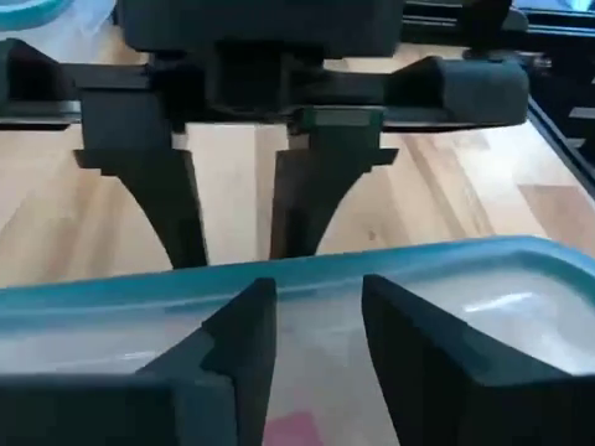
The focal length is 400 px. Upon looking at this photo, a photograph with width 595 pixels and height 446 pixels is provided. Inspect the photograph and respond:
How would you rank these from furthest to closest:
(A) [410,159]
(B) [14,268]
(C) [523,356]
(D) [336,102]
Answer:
(A) [410,159], (B) [14,268], (D) [336,102], (C) [523,356]

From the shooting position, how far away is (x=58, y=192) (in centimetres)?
17.2

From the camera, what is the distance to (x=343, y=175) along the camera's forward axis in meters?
0.107

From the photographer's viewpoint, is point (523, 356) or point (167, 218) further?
point (167, 218)

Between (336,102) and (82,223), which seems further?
(82,223)

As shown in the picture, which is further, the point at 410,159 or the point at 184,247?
the point at 410,159

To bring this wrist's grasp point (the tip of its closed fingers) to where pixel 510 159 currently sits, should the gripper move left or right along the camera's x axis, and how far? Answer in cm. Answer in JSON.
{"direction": "right", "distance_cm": 11.1}

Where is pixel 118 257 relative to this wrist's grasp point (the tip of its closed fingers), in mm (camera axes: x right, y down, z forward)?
(-78, -7, 46)

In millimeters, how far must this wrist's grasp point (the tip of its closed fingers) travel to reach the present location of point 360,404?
44

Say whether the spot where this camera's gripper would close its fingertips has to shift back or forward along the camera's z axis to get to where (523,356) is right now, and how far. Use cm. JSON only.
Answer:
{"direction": "back", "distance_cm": 4.5}

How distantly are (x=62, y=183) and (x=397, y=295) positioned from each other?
0.156 meters

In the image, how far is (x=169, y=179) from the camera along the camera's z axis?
0.102 metres

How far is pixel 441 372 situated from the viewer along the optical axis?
0.215 ft

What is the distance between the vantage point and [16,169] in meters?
0.177

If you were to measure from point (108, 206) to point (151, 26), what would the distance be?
0.108m

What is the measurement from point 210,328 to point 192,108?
0.191 ft

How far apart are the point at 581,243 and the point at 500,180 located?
0.048m

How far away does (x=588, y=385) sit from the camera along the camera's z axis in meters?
0.039

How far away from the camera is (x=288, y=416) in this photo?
0.400ft

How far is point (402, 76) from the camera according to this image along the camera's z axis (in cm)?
11.4

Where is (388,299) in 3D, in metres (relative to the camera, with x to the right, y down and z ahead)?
(0.020, 0.017, 0.089)

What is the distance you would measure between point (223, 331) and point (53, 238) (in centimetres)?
12.2

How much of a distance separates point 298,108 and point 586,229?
0.175 meters

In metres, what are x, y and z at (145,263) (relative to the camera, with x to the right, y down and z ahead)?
(-0.060, 0.016, 0.156)

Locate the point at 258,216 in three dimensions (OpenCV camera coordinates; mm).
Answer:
(-17, -3, 177)

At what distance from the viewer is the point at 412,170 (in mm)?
210

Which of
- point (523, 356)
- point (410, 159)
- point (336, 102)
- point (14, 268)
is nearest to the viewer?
point (523, 356)
